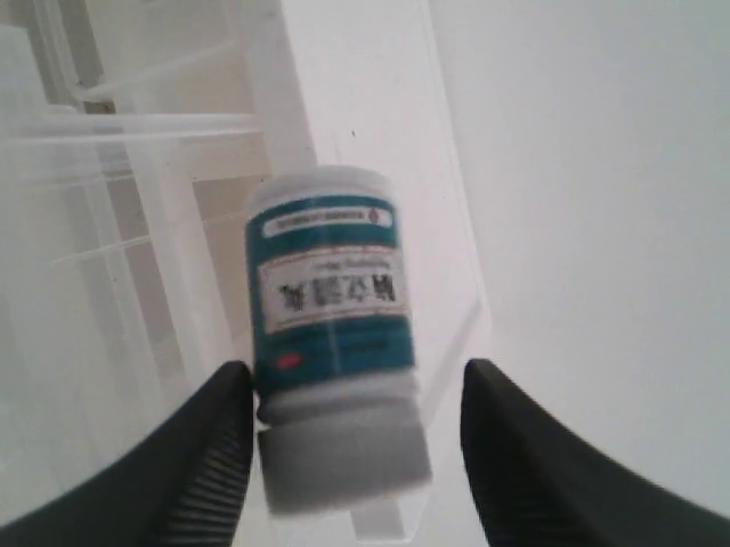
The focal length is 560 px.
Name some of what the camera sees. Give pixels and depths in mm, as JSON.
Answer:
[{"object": "teal-and-white label", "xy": [330, 284], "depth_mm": 111}, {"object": "bottle", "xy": [332, 349], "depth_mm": 109}]

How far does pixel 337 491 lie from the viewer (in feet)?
0.342

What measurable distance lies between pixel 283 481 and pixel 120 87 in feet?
0.552

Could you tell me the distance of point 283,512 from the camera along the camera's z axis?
10.6 centimetres

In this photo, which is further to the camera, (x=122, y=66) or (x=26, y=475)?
(x=26, y=475)

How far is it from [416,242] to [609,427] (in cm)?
23.5

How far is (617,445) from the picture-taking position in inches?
16.11

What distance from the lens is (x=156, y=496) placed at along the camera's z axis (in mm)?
69

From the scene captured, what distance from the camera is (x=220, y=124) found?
0.198 metres

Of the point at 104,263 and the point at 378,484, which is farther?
the point at 104,263

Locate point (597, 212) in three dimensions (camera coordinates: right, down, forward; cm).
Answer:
(16.0, -2.6, 38.6)

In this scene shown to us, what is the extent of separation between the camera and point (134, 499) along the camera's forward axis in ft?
0.226

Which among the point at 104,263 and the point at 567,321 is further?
the point at 567,321

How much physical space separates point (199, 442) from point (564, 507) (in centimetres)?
5.1

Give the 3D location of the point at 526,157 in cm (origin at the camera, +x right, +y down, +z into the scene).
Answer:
(11.5, -6.5, 39.7)

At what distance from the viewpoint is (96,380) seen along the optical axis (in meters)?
0.243

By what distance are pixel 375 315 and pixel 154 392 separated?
0.155 meters

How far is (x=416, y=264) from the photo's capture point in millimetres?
279
